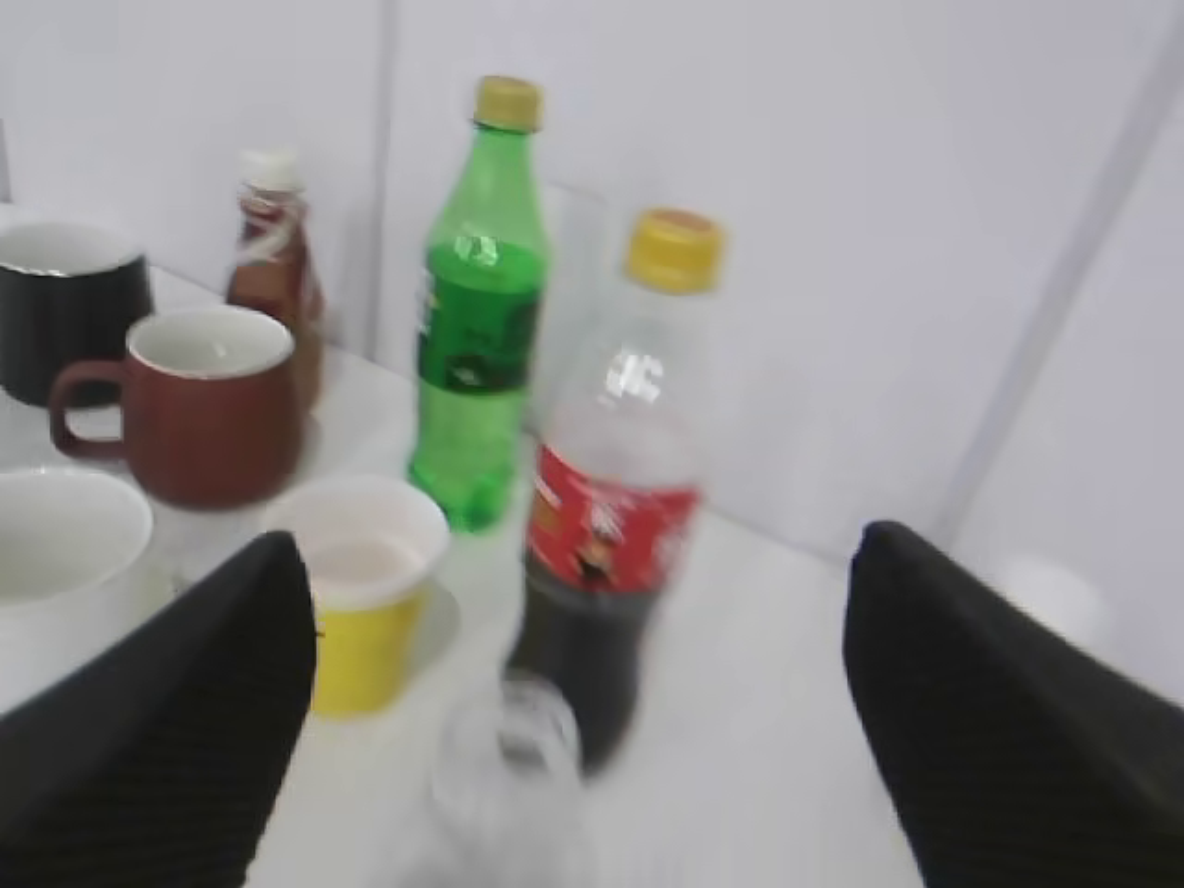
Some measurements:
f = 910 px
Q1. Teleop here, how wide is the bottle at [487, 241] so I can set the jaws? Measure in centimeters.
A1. 5.4 centimeters, roughly.

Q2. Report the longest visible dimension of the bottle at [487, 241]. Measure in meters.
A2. around 0.232 meters

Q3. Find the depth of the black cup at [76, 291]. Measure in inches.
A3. Maybe 20.2 inches.

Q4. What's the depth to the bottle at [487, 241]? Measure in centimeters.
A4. The camera is 41.8 centimeters from the bottle at [487, 241].

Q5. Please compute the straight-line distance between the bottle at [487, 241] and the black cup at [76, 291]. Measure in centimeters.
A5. Best guess: 26.0 centimeters.

